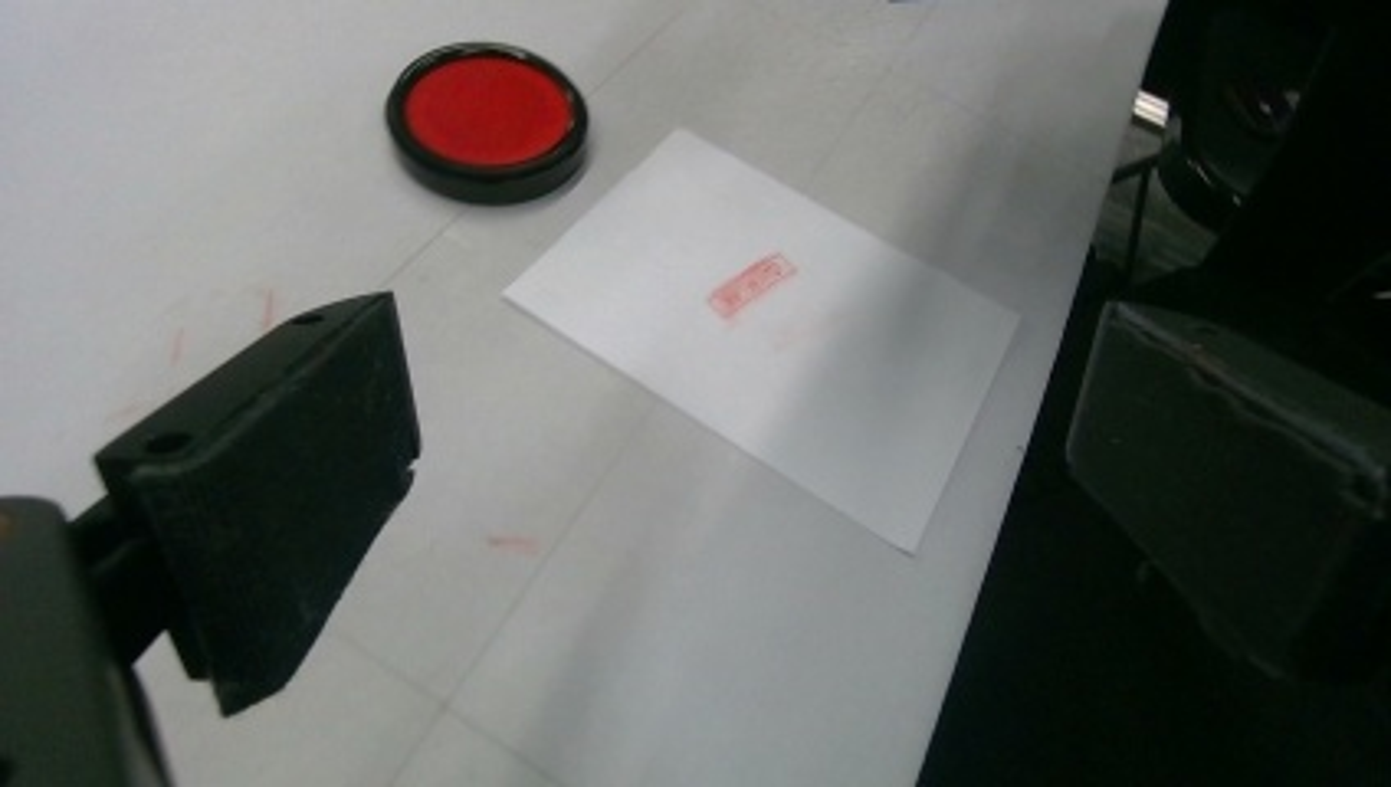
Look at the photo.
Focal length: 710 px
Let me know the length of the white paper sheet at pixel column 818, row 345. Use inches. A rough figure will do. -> 6 inches
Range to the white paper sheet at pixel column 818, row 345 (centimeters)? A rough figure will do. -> 24 centimeters
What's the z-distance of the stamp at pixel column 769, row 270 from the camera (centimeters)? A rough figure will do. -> 25 centimeters
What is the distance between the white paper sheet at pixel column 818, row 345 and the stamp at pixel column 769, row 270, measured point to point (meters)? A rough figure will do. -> 0.03 meters
